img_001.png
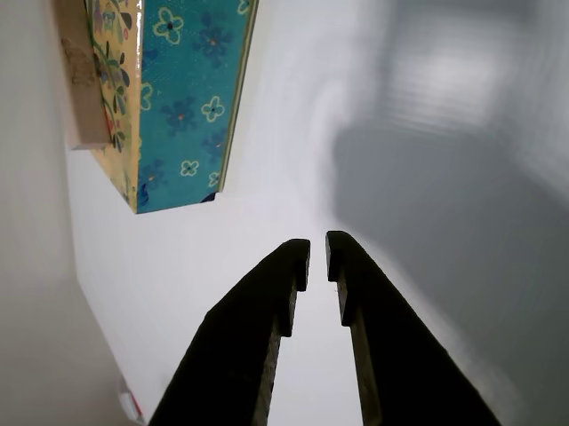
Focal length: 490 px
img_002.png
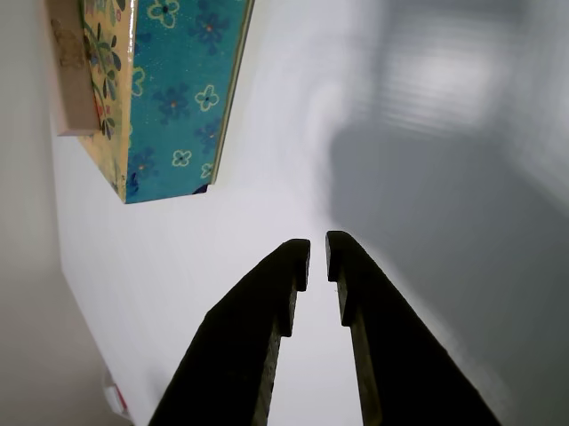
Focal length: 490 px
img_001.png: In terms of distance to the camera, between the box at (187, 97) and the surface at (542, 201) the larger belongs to the box at (187, 97).
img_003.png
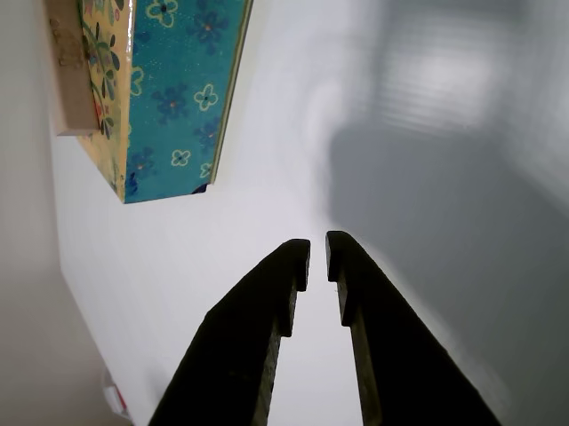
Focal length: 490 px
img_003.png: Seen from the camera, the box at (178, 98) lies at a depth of 18.2cm.
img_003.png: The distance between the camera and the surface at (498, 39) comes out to 11.5cm.
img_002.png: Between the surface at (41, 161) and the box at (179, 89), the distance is 46.2cm.
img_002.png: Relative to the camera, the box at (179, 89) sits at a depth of 17.9cm.
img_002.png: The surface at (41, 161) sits 52.8cm from the camera.
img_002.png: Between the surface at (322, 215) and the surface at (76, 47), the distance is 13.3cm.
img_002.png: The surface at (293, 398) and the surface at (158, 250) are 13.6cm apart.
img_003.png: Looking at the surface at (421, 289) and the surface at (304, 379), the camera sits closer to the surface at (421, 289).
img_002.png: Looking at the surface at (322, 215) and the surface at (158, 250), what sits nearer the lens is the surface at (322, 215).
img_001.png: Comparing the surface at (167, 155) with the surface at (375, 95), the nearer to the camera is the surface at (375, 95).
